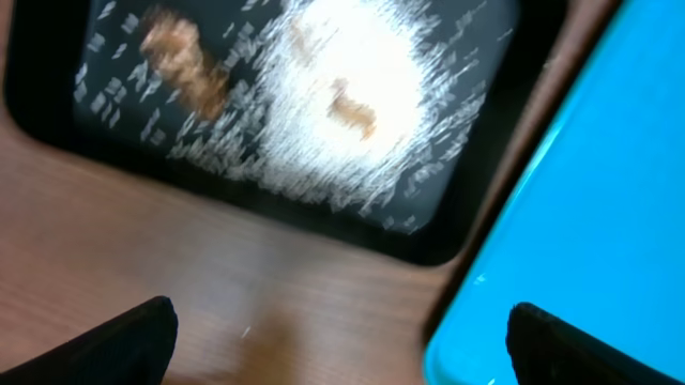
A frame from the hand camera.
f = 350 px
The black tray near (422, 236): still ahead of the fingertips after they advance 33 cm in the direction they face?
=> nope
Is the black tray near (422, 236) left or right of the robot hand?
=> right
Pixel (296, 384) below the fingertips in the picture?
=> yep
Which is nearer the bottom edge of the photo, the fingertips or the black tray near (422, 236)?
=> the fingertips
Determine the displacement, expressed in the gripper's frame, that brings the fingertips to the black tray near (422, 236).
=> 5.6 cm to the right, then 6.3 cm down, then 13.6 cm forward
